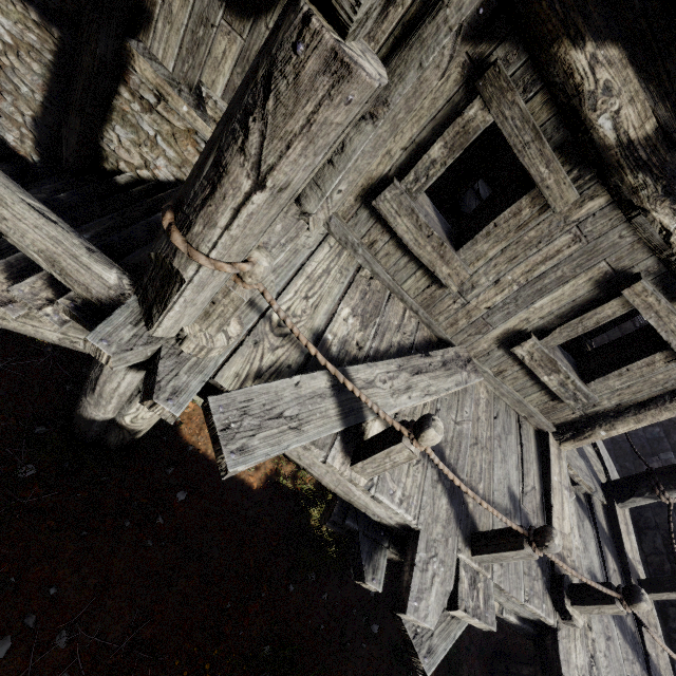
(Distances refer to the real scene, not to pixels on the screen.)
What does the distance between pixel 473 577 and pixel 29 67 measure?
6.72 metres

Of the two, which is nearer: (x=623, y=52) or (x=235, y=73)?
(x=623, y=52)

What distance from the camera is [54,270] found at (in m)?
2.02

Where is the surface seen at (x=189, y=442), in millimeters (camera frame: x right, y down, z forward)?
(-1876, 1315, 4273)

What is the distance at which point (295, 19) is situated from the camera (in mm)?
1111

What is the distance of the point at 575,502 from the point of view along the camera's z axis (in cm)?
524

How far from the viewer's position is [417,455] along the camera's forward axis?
2.36 metres

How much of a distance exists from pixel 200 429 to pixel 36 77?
170 inches

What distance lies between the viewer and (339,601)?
4477 mm

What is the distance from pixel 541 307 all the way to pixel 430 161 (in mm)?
2037

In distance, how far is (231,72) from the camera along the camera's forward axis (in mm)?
3125

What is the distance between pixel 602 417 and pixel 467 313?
2.40 m

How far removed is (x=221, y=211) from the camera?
1.51m

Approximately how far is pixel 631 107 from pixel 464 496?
11.6ft

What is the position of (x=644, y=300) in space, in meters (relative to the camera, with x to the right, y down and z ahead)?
(3.02, -0.37, 3.33)

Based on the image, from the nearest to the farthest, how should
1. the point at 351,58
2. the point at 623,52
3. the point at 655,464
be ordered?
the point at 351,58
the point at 623,52
the point at 655,464

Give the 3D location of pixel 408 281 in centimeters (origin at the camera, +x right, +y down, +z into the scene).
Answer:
(84, -68, 404)

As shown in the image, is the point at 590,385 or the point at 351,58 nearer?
the point at 351,58

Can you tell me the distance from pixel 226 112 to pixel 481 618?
391 cm

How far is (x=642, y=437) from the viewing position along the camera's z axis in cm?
1074

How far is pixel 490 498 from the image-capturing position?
361cm

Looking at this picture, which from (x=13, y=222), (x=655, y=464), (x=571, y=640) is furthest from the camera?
(x=655, y=464)

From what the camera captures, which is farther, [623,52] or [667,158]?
[667,158]
